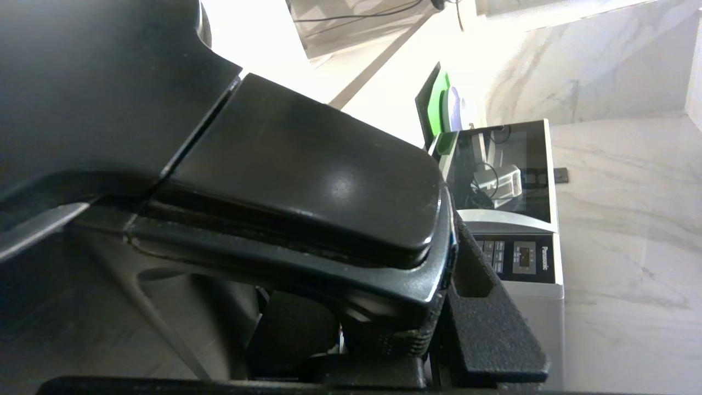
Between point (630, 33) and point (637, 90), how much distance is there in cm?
20.6

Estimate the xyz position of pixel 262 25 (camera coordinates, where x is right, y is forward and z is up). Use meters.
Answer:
(-0.111, 0.431, 0.215)

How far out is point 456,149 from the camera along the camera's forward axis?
827 millimetres

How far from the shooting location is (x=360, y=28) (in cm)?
143.1

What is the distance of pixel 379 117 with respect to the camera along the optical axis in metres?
0.708

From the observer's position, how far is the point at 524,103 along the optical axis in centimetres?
142.5

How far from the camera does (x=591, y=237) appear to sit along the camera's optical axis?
0.941 m

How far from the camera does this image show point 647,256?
2.744 ft

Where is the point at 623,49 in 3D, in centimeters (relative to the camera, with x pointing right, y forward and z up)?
(92.9, 120.1, 52.1)

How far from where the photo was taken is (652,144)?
44.87 inches

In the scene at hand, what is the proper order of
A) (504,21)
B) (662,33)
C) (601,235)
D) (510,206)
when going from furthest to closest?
(504,21), (662,33), (601,235), (510,206)

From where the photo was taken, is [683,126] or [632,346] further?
[683,126]

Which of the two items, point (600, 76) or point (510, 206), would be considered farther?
point (600, 76)

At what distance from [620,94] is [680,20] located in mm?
255

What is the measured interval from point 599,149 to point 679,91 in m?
0.334

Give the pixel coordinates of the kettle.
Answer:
[301,164]

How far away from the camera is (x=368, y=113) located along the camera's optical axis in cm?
66.1

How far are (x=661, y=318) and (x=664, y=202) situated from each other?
386mm
